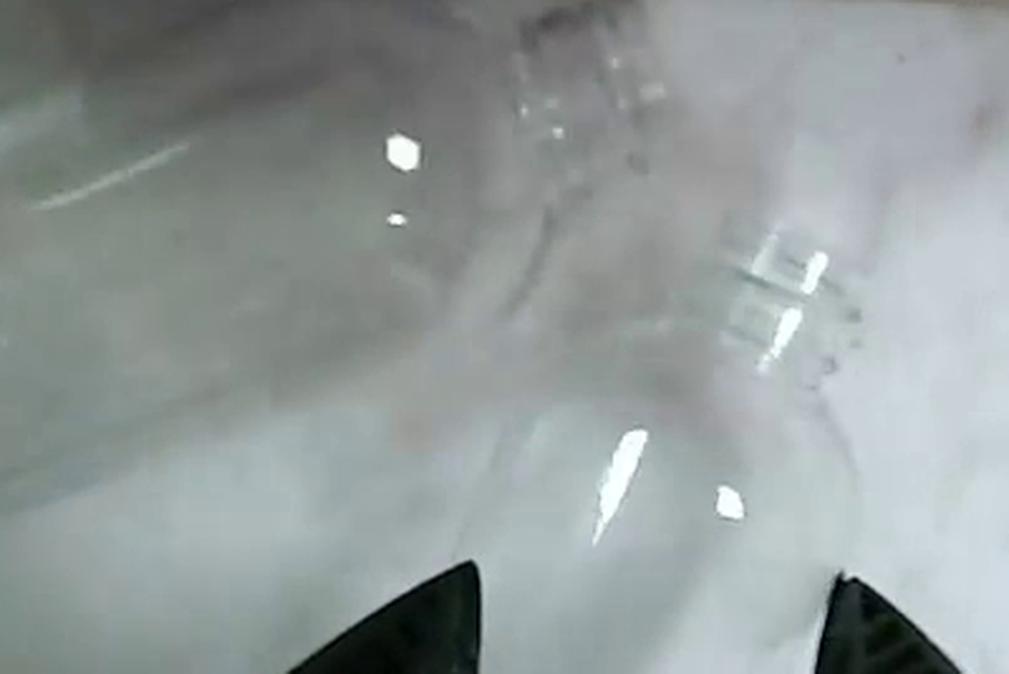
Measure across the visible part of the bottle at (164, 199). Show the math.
Actual size ≈ 4.3 cm
Edges: (111, 65), (239, 386)
Size in the image = √((239 − 111)² + (386 − 65)²) = 346 px
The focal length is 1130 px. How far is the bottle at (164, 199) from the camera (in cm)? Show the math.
Depth = focal length × actual size / size in the image = 1130 × 4.3 / 346 = 14.0 cm
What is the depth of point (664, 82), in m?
0.141
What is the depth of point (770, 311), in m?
0.149
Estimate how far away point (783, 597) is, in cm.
16.1
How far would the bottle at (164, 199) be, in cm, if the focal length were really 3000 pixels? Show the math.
Depth = focal length × actual size / size in the image = 3000 × 4.3 / 346 = 37.3 cm
